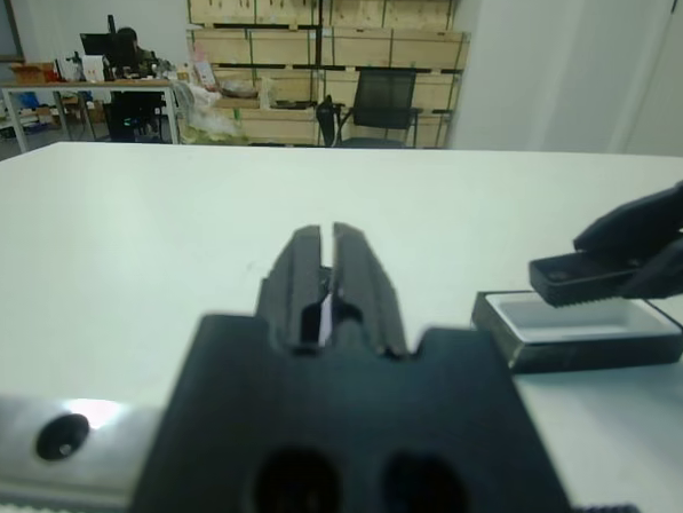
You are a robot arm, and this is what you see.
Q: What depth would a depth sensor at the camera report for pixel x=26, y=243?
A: About 0.30 m
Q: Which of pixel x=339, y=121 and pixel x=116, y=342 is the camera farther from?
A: Pixel x=339, y=121
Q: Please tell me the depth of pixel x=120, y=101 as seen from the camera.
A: About 3.06 m
